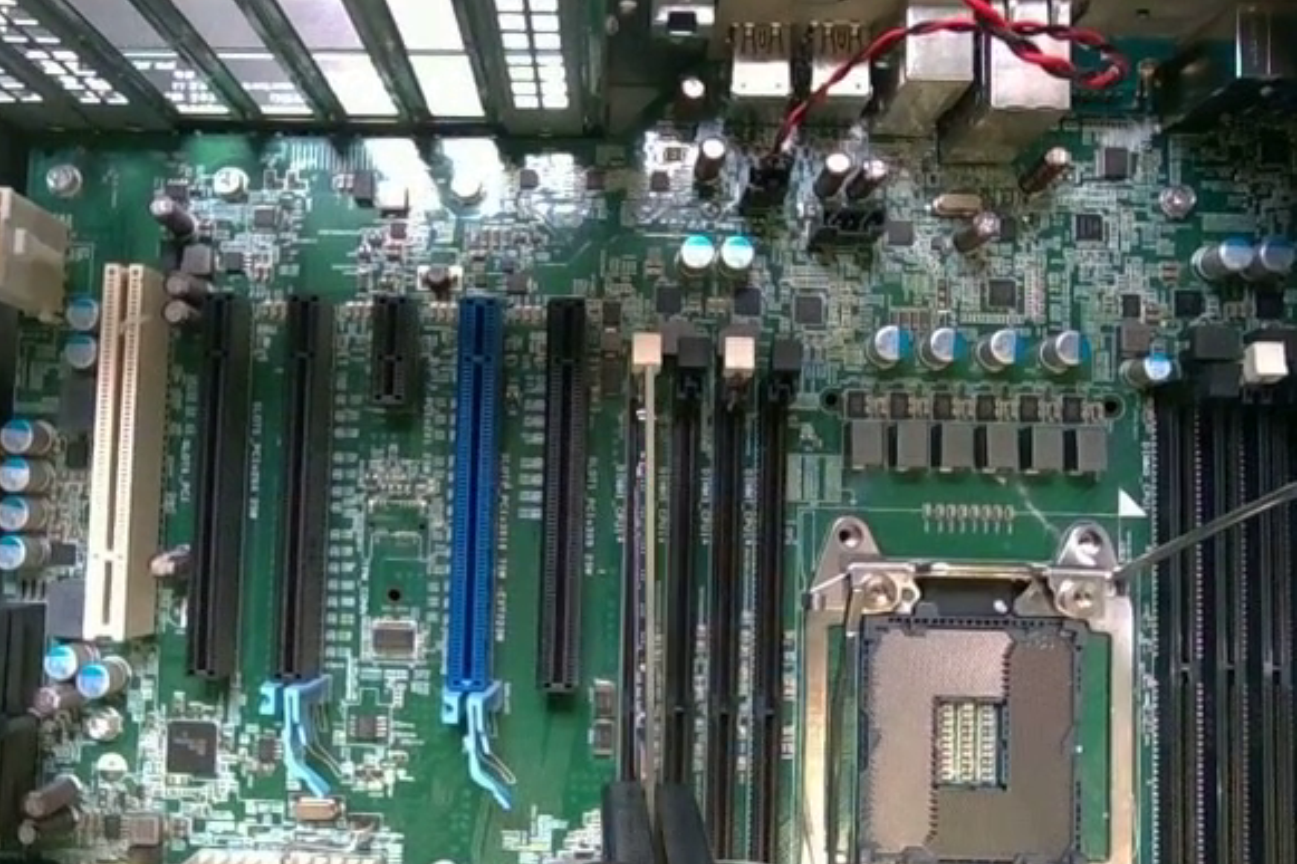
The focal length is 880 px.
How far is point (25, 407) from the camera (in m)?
0.213
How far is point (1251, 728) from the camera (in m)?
0.202
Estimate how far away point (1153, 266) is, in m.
0.210
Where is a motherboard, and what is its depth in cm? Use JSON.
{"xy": [465, 483], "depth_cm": 20.4}
